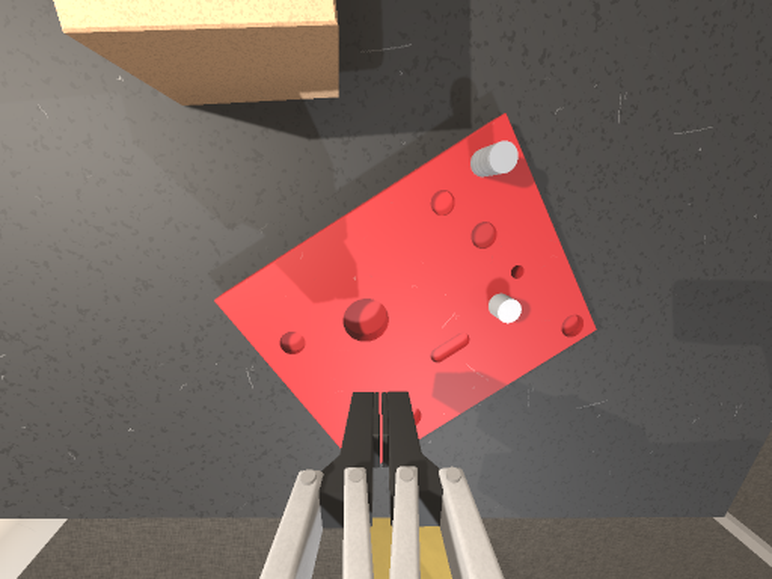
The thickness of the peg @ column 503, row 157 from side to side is 0.015 metres.
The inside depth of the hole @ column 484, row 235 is 0.004 metres.
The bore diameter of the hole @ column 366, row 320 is 0.028 metres.
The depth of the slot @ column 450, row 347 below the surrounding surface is 0.003 metres.
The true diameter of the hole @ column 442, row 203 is 0.014 metres.
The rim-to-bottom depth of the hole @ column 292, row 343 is 0.005 metres.
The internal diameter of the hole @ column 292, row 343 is 0.015 metres.
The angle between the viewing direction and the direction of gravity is 17 degrees.
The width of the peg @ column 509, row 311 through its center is 0.015 metres.
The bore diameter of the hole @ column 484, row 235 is 0.016 metres.
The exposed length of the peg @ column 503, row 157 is 0.023 metres.
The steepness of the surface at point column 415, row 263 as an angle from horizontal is 0 degrees.
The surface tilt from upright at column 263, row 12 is 90 degrees.
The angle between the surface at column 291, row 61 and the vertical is 0 degrees.
